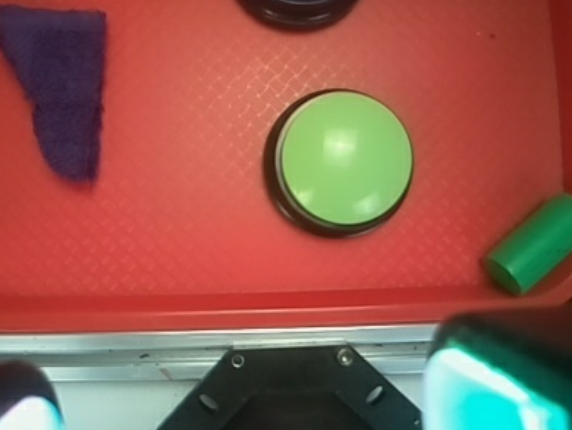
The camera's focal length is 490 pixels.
Please determine how far apart the dark purple-blue terry cloth @ (56, 81) and the light green button @ (345, 162) are. (Unit: mm)
Answer:
About 176 mm.
Estimate the camera's range to point (126, 325). (Unit: mm)
Answer:
That's 271 mm.
Estimate the true distance between point (159, 241) and the green cylinder @ (537, 242). (Unit: mm)
Answer:
My estimate is 224 mm.
Estimate the camera's range to the green cylinder @ (537, 242). (Unit: mm)
Answer:
290 mm.
How far is point (75, 125) away from point (8, 12) in mm?
Answer:
Somewhere around 83 mm.
Find the distance between point (126, 325) and point (392, 292). (Unit: mm)
Answer:
roughly 158 mm
